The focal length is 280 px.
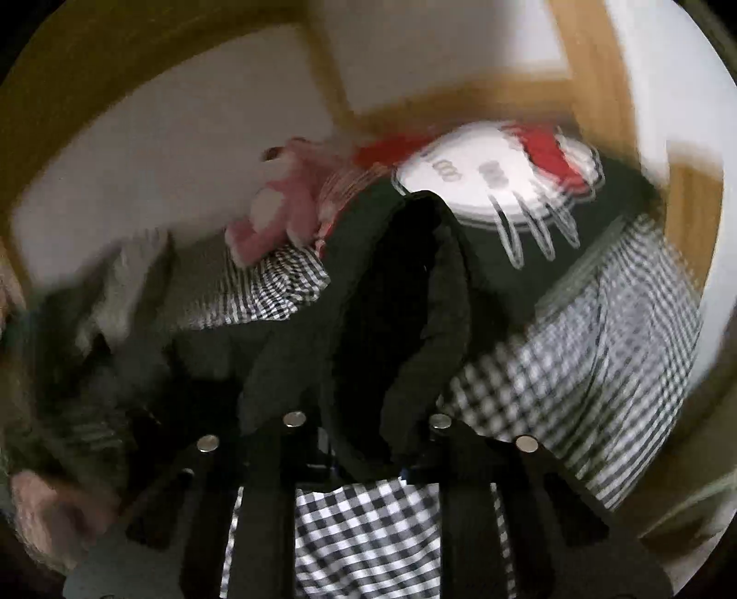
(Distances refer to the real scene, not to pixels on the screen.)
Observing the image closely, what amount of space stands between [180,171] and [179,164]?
3.4 centimetres

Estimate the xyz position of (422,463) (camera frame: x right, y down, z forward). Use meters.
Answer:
(0.015, 0.045, 0.067)

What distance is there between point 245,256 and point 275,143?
2.546ft

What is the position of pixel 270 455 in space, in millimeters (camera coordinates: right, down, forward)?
(-26, 42, 65)

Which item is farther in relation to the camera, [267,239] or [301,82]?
[301,82]

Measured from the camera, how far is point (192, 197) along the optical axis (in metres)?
1.000

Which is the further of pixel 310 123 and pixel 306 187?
pixel 310 123

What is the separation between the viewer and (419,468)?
2.61 inches

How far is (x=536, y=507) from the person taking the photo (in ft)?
0.135

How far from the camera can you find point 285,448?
0.069 metres

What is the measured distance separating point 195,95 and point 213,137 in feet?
0.757

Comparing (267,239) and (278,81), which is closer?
(267,239)

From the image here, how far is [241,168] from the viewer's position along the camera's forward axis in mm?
1040

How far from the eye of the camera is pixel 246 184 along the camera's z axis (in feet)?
3.544

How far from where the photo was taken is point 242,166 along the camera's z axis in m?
1.038

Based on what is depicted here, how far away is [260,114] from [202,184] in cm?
39.4

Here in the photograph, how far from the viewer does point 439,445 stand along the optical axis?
0.073m

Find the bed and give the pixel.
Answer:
(599,360)
